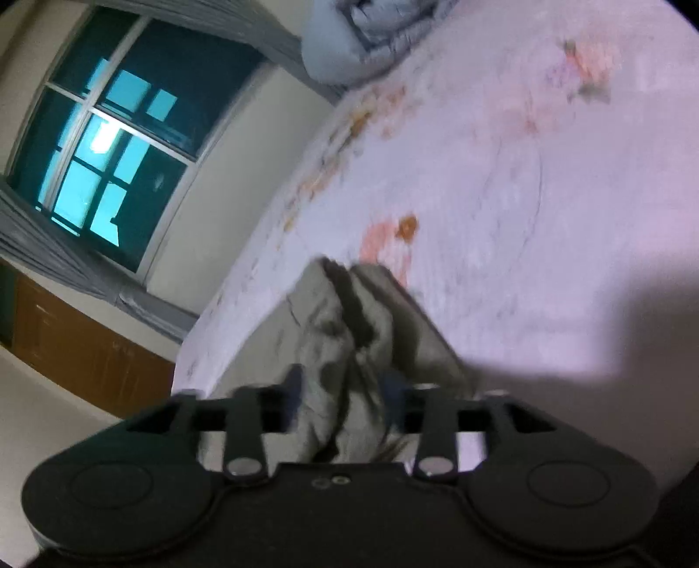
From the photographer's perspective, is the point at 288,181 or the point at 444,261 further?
the point at 288,181

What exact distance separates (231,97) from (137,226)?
0.974 metres

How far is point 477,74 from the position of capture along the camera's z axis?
0.338 m

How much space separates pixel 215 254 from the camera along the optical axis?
1.811 metres

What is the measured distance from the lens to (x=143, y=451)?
2.15 inches

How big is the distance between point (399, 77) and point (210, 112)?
4.543ft

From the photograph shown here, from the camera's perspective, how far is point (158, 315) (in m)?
1.735

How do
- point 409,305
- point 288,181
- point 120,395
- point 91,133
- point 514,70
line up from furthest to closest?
point 120,395 > point 91,133 > point 288,181 > point 514,70 > point 409,305

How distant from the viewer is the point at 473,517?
0.043 m

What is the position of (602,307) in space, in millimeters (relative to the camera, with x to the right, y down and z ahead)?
(127, 4, 124)

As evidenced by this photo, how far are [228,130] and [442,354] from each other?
6.007 feet

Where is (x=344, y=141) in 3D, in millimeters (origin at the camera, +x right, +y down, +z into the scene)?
(-3, -383, 722)

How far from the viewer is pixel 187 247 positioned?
176.7 centimetres

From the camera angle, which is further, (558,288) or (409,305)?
(409,305)

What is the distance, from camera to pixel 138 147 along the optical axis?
150.3 centimetres

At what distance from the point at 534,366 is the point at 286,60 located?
186.1 centimetres

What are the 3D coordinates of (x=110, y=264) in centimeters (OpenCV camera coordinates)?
(-153.0, -23.5, 171.3)

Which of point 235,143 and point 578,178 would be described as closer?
point 578,178

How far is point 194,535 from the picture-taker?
38 millimetres

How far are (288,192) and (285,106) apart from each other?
3.007ft

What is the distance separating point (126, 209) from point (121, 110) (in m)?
0.643

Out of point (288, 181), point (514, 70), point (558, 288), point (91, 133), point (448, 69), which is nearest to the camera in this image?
point (558, 288)

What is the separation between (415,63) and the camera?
0.597 metres
